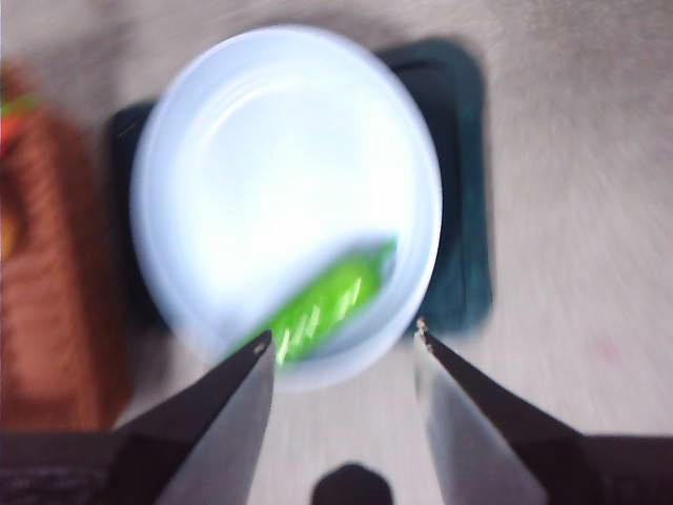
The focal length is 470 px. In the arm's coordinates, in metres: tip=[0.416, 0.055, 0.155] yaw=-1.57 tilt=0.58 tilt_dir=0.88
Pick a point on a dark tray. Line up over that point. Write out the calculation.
Dark tray: pixel (437, 73)
Going straight down, the gripper lands at: (455, 297)
Gap right in the picture ~ -0.007 m
Gap up in the picture ~ 0.116 m
Picture right, in the arm's axes = (cos(yaw), sin(yaw)) = (cos(-1.57), sin(-1.57)) = (0.001, -1.000)
Picture up, in the arm's axes = (-sin(yaw), cos(yaw)) = (1.000, 0.001)
Move = gap right * picture right + gap up * picture up = -0.007 * (0.001, -1.000) + 0.116 * (1.000, 0.001) = (0.116, 0.007) m
New position = tip + move = (0.416, 0.055) + (0.116, 0.007) = (0.532, 0.062) m
Distance to move = sqrt(0.116**2 + 0.007**2) = 0.116 m
Lined up before moving (within 0.02 m)? 0.116 >= 0.02, so no
